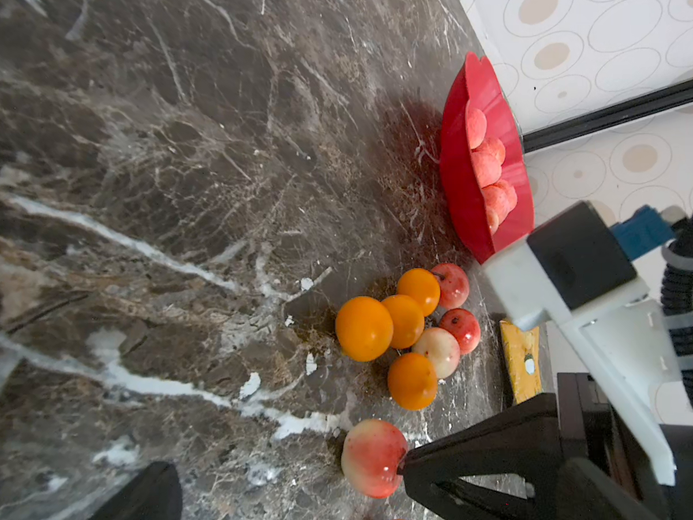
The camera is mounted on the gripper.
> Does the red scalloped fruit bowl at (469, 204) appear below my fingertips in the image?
No.
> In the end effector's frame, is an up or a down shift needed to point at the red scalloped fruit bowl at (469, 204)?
Down.
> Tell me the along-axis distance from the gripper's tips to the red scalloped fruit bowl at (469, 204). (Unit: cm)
About 27.2 centimeters.
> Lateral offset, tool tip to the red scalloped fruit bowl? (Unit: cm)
Right 9.4 centimeters.
